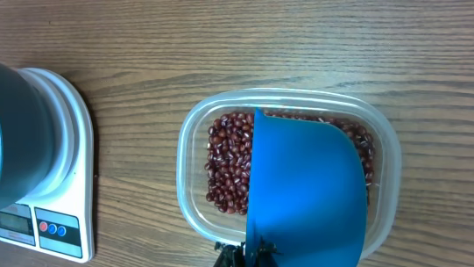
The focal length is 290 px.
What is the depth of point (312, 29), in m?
0.256
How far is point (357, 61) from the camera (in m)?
0.248
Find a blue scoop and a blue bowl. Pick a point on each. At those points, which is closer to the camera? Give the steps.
Blue scoop: at (307, 205), depth ≈ 10.6 cm
Blue bowl: at (23, 119), depth ≈ 24.9 cm
Comparison: 10.6 < 24.9
Closer: blue scoop
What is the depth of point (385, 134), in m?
0.180
